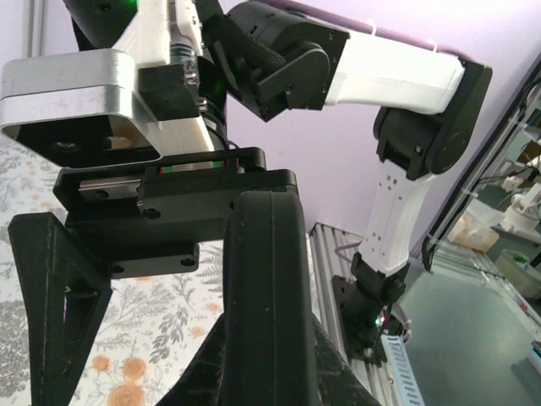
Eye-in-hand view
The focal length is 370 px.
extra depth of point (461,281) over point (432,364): 31.3 cm
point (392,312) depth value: 71.9 cm
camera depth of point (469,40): 72.3 cm
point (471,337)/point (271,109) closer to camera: Point (271,109)
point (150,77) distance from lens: 11.4 cm
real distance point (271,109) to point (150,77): 13.5 cm
